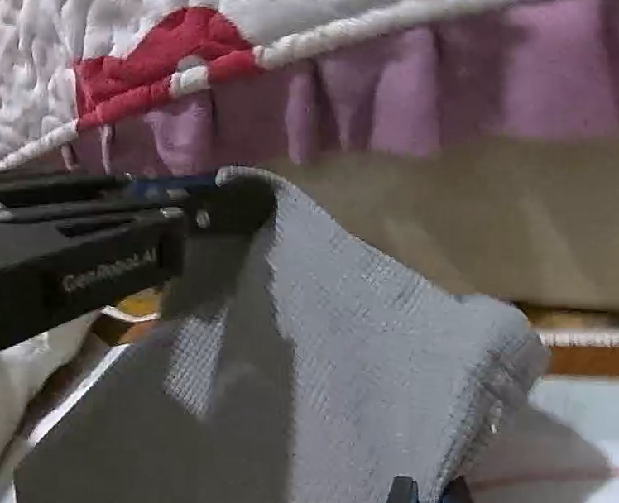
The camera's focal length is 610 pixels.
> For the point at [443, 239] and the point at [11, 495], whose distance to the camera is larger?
The more distant is the point at [11, 495].
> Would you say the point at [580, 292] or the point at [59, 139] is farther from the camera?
The point at [59, 139] is the farther one.
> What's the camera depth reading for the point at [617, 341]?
The camera is 8.4 inches from the point at [617, 341].
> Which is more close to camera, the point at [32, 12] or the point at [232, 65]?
That's the point at [232, 65].
